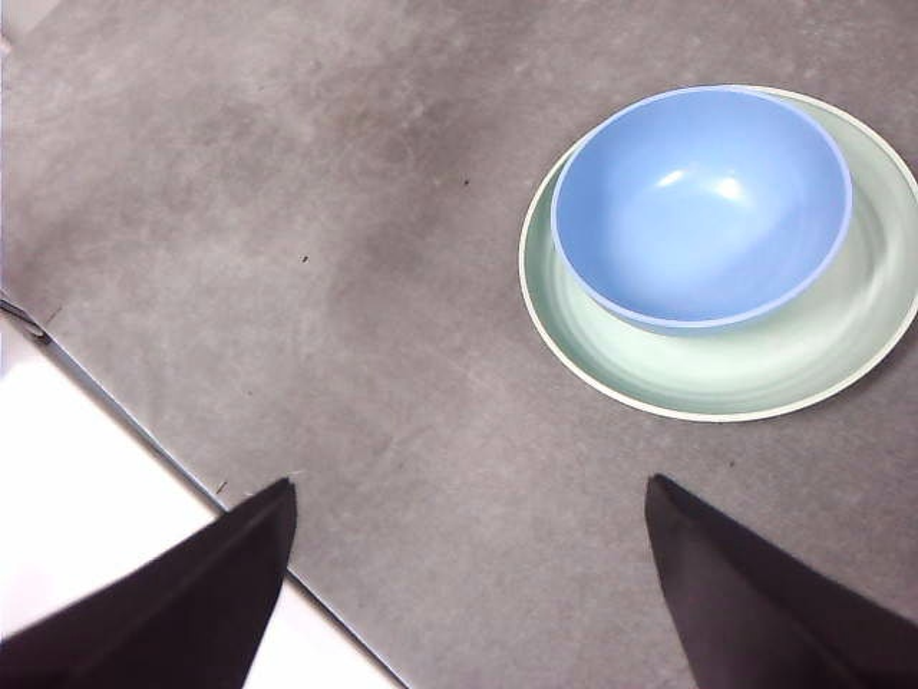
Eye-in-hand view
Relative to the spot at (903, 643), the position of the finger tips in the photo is higher.
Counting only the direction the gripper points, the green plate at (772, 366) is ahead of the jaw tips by 19.4cm.
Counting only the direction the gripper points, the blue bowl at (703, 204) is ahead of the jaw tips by 27.6cm.
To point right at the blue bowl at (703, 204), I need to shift 13.5cm right and 1.1cm up.
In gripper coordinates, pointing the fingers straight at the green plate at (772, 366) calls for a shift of 15.0cm right and 5.7cm down.
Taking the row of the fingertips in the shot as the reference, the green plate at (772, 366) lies above it.
